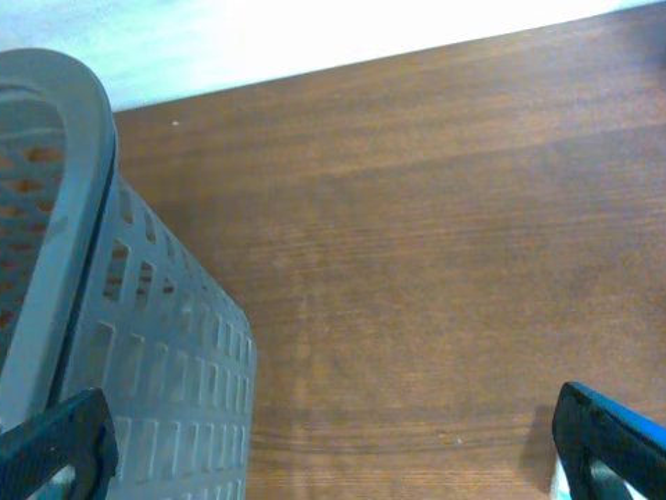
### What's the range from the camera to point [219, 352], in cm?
32.6cm

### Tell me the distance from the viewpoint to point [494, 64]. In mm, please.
485mm

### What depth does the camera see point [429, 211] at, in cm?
43.7cm

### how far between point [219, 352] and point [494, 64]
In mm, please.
409mm

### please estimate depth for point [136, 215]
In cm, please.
22.1cm

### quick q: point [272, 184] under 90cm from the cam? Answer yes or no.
yes

